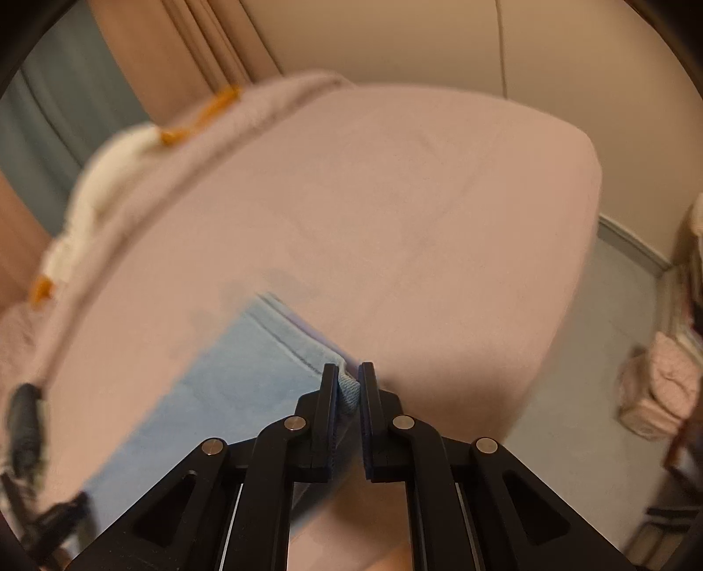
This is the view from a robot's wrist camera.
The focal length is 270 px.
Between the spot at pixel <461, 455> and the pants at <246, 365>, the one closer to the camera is the spot at pixel <461, 455>.
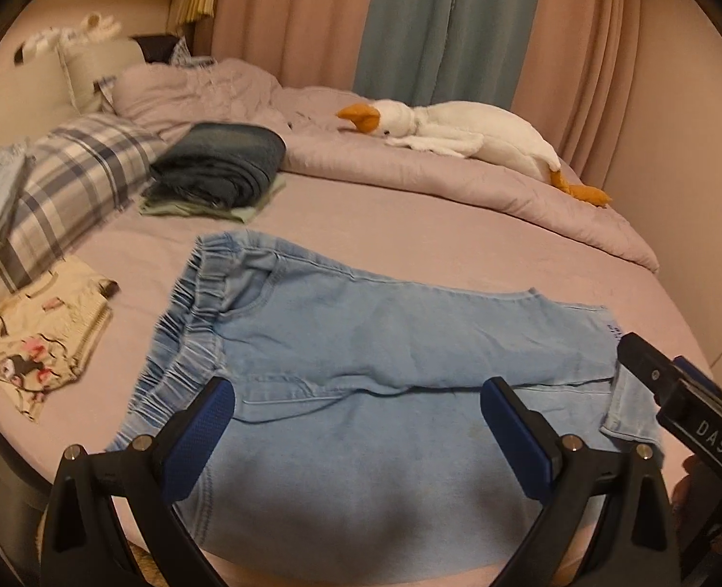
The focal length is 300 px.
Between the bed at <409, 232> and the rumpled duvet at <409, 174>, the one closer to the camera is the bed.
